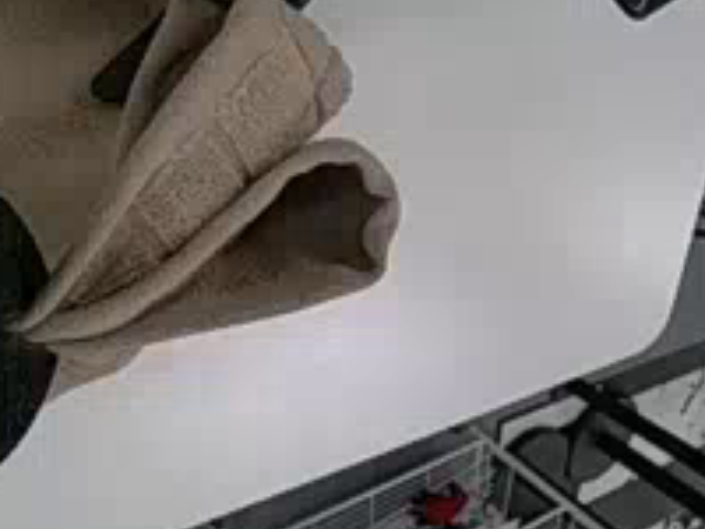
How far is the point at (x=664, y=442) from me, looking through this camera in feet? Answer: The depth is 6.4ft.
please estimate depth for the point at (x=484, y=209)
In feet, please. Answer: Its depth is about 1.8ft.
Tell me which of the point at (x=622, y=234) and the point at (x=551, y=403) sits nearer to the lens. Answer: The point at (x=622, y=234), it seems.
Tell me: the point at (x=37, y=361) or the point at (x=696, y=502), which is nearer the camera? Answer: The point at (x=37, y=361) is closer.
Can you tell how far the point at (x=572, y=396) is from the camera in feet? Answer: That's 7.3ft.
